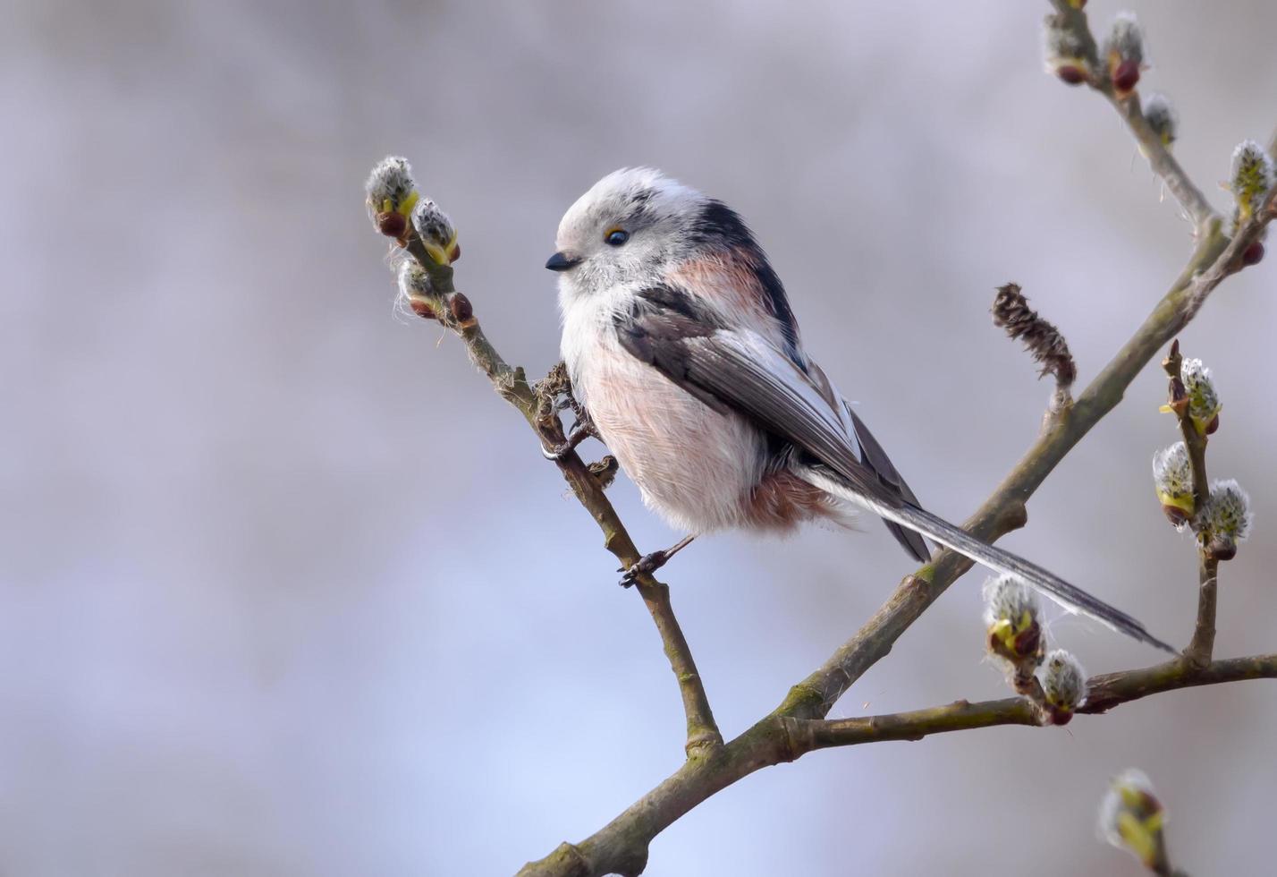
- Estimate the physical length of the bird at (x=730, y=382) from the picture. (in inches)
- about 5.6 in
- What's the depth of the bird at (x=730, y=382) in this frame? (in inches)
- about 12.9 in
- How far does the camera sit from the willow branch at (x=584, y=495)? (in inches)
- about 11.7 in
